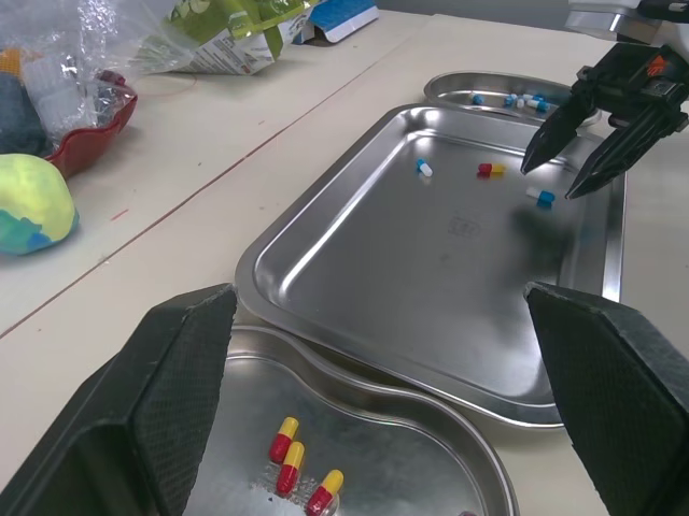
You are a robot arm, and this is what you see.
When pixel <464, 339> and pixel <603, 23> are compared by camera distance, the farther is pixel <603, 23>.
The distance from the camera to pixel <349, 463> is 8 in.
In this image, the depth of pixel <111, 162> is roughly 15 in.
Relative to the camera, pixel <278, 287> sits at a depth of 10 in.
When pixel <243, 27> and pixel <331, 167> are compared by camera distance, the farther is pixel <243, 27>.
